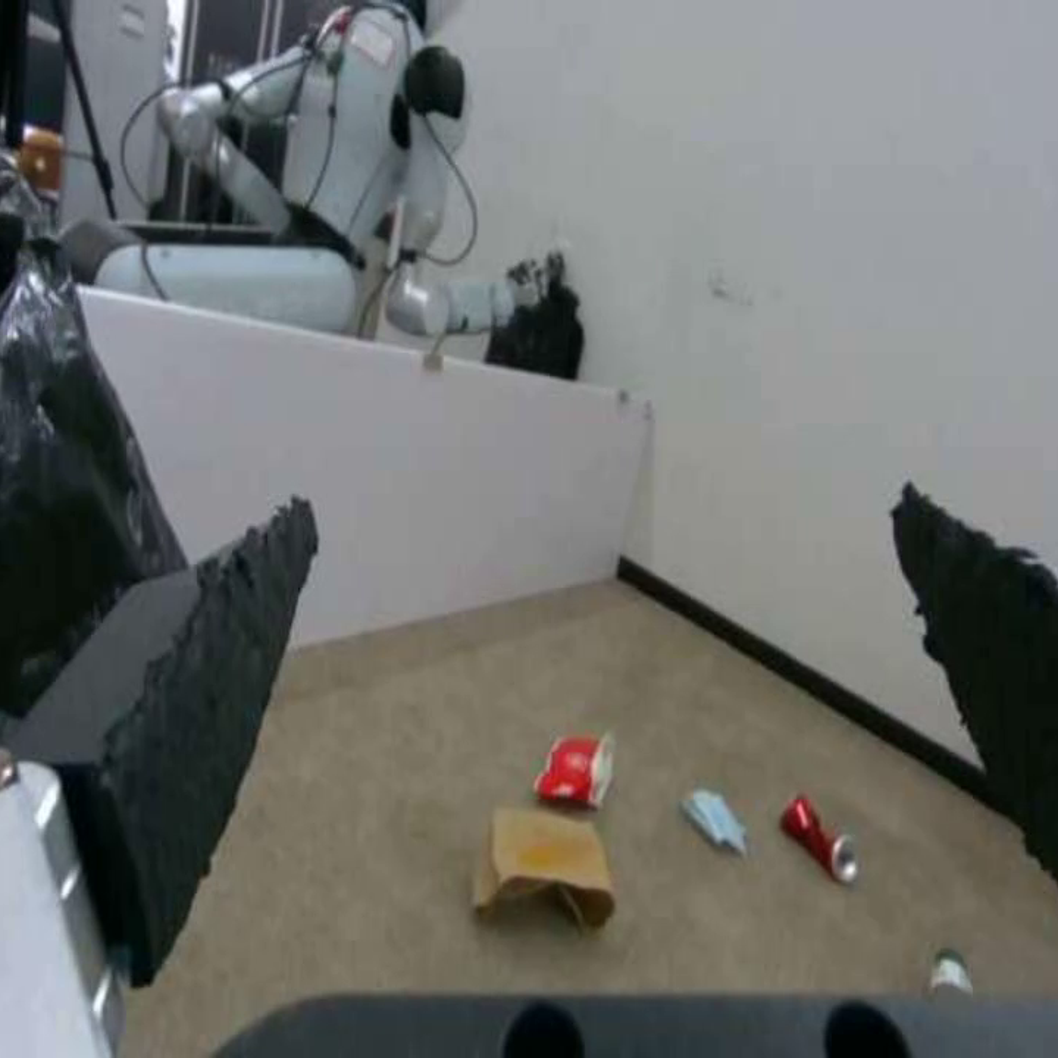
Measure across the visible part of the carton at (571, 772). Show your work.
Actual size ~ 11.2 cm
Opposite edges: (540, 772), (612, 772)
Size in pixels = 612 - 540 = 72 px
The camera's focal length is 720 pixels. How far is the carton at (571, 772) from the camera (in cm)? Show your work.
Depth = focal length * actual size / size in pixels = 720 * 11.2 / 72 = 112.0 cm
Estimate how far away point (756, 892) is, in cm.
104.3
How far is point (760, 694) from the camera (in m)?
1.660
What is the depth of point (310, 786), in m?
0.939
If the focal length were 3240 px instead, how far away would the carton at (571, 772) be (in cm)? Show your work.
Depth = focal length * actual size / size in pixels = 3240 * 11.2 / 72 = 504.0 cm
